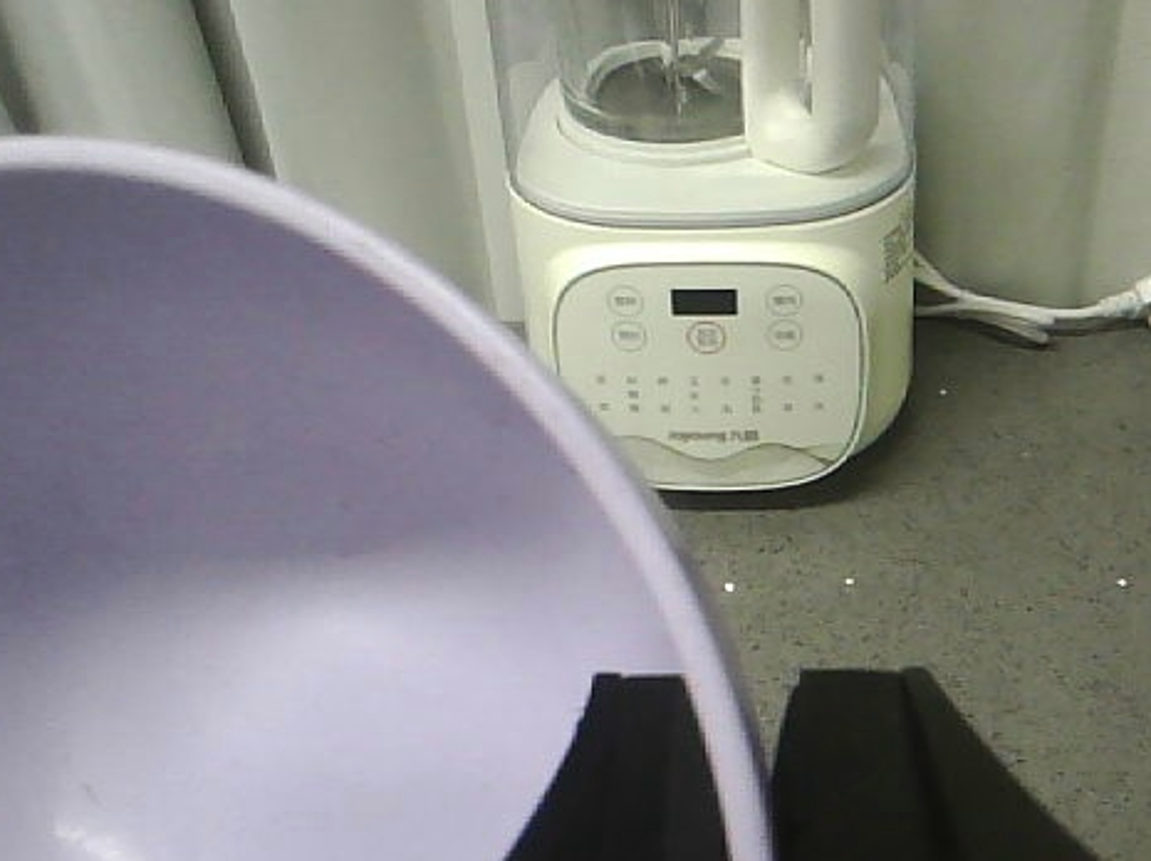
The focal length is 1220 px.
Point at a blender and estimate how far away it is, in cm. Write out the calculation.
Position in the image: (701, 40)
Edges: (511, 185), (912, 185)
Size in pixels = 912 - 511 = 401 px
Real size ≈ 18.7 cm
Depth = focal length · real size / size in pixels = 1220 · 18.7 / 401 = 56.9 cm
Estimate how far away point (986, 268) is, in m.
0.76
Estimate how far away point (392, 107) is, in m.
0.72
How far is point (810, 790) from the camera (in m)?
0.09
